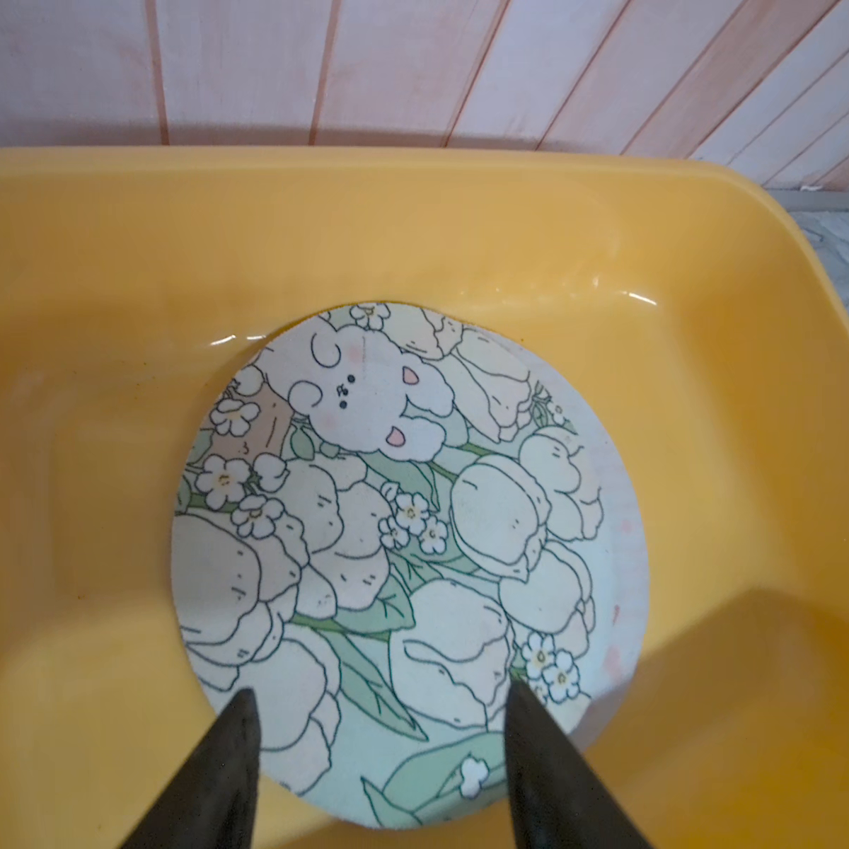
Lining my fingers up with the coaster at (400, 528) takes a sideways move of 0.6cm right.
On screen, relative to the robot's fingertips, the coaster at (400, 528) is higher.
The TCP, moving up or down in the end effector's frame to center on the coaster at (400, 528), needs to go 2.5cm down.
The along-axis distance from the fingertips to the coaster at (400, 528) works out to 8.5cm.
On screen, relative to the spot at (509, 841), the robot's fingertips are higher.
